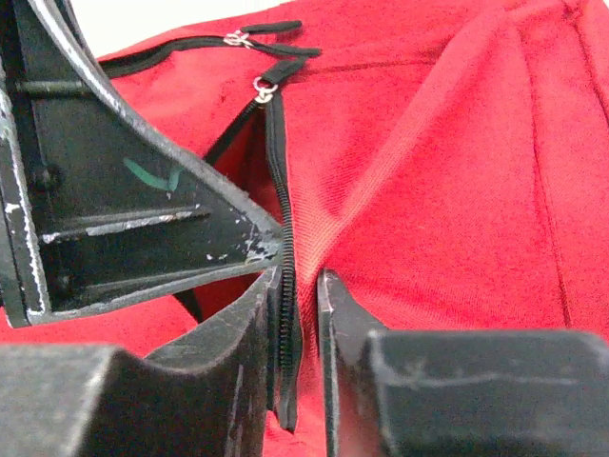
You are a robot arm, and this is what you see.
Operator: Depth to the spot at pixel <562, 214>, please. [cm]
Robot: 21.7 centimeters
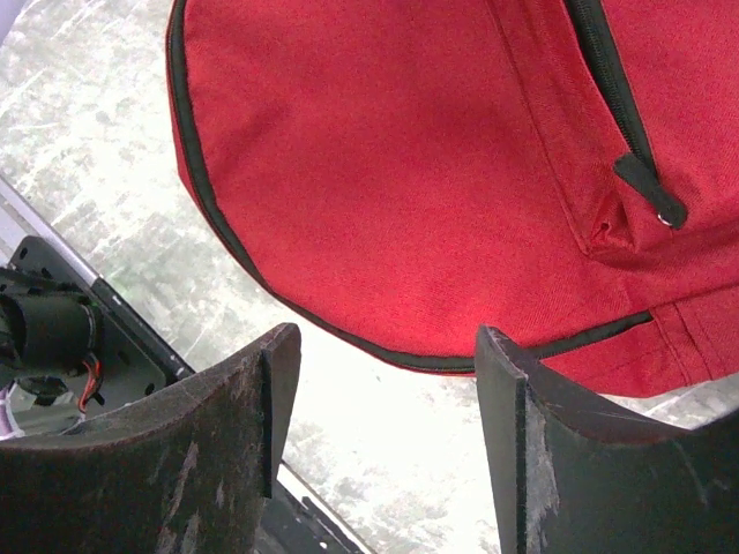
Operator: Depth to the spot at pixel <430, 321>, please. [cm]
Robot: 25.4 centimeters
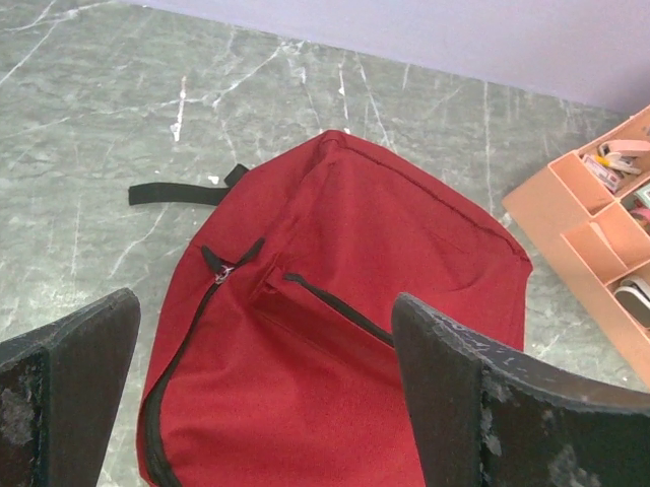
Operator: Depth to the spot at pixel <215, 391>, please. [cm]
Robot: 33.2 centimeters
